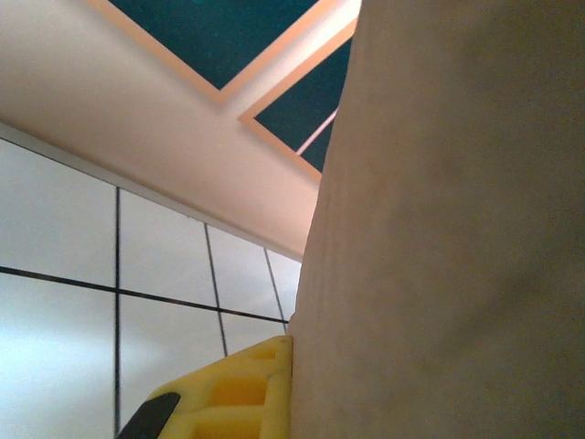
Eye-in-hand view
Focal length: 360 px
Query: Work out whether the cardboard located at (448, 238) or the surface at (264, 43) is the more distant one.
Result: surface at (264, 43)
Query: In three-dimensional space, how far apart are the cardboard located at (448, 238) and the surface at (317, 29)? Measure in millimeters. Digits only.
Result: 284
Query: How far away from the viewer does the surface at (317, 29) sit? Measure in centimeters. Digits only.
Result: 28.3
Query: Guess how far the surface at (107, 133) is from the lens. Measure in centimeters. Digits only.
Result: 30.2
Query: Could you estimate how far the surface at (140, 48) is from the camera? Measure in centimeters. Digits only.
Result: 25.9
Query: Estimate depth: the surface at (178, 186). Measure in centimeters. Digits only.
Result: 37.3
